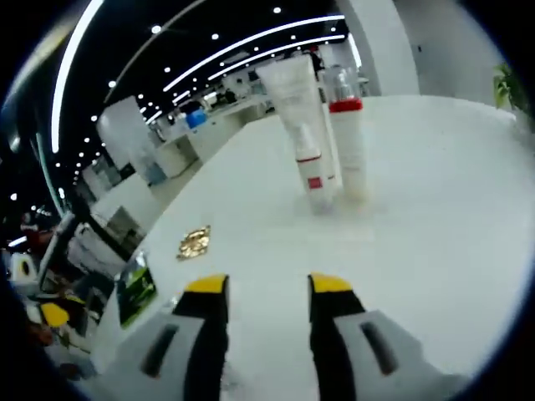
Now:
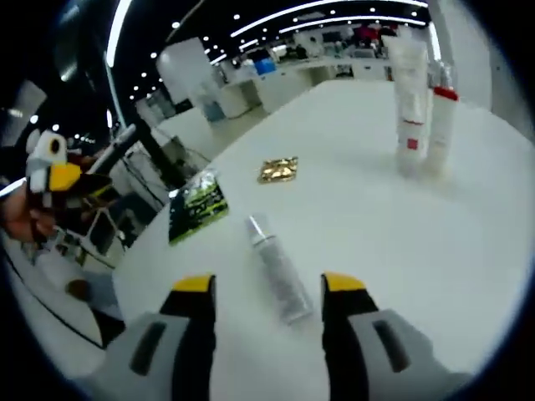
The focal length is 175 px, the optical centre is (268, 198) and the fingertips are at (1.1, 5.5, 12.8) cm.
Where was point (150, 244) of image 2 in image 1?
[109, 327]
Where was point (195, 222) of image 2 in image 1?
[135, 306]
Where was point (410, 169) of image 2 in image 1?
[323, 206]
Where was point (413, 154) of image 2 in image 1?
[320, 192]
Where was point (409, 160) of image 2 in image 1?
[319, 198]
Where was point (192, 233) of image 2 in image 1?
[136, 316]
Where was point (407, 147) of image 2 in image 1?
[310, 187]
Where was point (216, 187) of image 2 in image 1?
[147, 269]
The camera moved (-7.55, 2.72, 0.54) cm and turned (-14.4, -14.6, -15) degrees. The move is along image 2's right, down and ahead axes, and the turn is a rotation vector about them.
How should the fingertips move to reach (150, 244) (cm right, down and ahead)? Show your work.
Match in image 1: (109, 327)
Lens distortion: too large to triangulate
Estimated depth ≈ 26.1 cm
Right of the camera ≈ -21.6 cm
Down from the camera ≈ 8.5 cm
Offset = (right, down, depth) − fingertips = (-21.6, 8.5, 26.1) − (1.1, 5.5, 12.8) = (-22.7, 3.0, 13.3) cm
Between the fingers? no
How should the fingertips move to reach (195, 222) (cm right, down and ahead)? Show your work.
Match in image 1: (135, 306)
Lens distortion: too large to triangulate
Estimated depth ≈ 25.9 cm
Right of the camera ≈ -11.6 cm
Down from the camera ≈ 3.9 cm
Offset = (right, down, depth) − fingertips = (-11.6, 3.9, 25.9) − (1.1, 5.5, 12.8) = (-12.7, -1.6, 13.1) cm
Between the fingers? no
